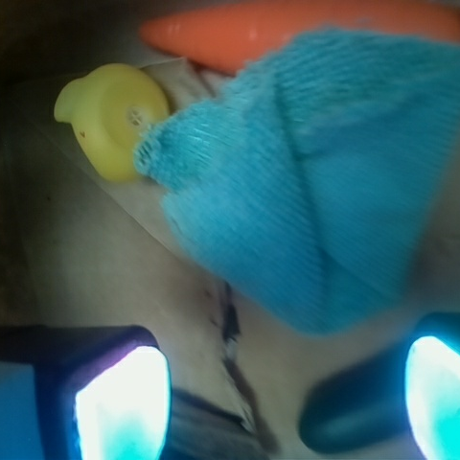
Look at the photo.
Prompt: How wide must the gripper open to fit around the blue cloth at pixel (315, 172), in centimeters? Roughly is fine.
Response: 7 centimeters

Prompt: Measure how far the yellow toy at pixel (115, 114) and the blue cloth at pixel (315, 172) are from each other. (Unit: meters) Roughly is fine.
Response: 0.06 meters

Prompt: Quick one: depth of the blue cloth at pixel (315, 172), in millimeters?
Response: 90 millimeters

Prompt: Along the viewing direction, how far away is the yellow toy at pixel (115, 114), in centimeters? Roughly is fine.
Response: 8 centimeters

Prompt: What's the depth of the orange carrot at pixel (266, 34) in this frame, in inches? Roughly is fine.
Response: 3 inches

